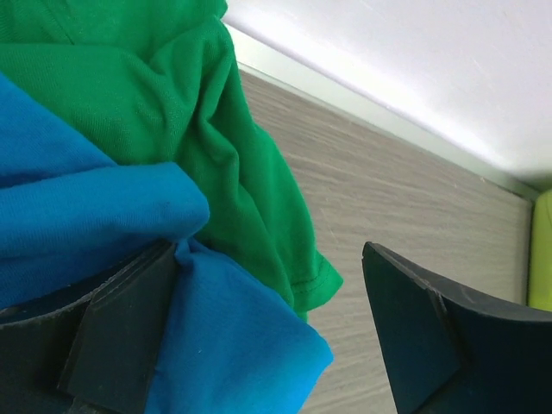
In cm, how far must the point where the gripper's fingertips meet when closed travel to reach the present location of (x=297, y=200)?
3.5

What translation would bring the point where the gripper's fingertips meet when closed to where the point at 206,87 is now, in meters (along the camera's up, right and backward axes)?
(0.072, -0.028, -0.001)

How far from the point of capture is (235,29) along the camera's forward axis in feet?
0.691

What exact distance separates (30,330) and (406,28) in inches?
9.39

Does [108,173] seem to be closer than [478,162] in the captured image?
Yes

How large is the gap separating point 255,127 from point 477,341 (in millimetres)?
126

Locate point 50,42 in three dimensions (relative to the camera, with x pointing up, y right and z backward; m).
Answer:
(0.062, -0.085, -0.125)

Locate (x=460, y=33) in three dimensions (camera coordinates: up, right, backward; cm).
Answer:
(11.1, 11.6, -21.2)

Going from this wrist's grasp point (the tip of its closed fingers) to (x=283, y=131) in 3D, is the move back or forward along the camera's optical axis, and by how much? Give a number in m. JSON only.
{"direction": "forward", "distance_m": 0.073}

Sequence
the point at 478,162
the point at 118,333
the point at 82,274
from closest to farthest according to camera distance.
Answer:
1. the point at 118,333
2. the point at 82,274
3. the point at 478,162

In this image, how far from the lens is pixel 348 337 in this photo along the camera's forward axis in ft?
0.810

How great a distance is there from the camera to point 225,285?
129 mm

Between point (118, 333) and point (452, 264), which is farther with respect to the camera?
point (452, 264)

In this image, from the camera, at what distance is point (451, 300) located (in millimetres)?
82

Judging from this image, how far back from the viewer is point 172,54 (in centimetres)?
14.2

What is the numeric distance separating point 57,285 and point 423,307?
0.365ft

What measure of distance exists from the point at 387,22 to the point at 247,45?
0.288 feet

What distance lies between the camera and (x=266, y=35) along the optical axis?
22.2cm

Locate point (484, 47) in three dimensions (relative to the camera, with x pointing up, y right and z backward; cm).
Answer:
(10.7, 13.7, -22.2)

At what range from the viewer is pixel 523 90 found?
0.271 metres

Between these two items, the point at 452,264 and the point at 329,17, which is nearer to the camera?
the point at 329,17

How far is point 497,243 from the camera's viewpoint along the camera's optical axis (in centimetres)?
43.0

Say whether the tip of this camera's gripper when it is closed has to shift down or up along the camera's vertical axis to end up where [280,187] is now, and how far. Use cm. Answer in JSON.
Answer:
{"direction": "up", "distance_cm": 2.9}

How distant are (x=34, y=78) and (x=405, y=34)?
207 mm

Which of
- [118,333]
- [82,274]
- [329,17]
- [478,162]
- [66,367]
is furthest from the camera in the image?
[478,162]

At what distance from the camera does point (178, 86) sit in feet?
0.457

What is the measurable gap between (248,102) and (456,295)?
16.1 centimetres
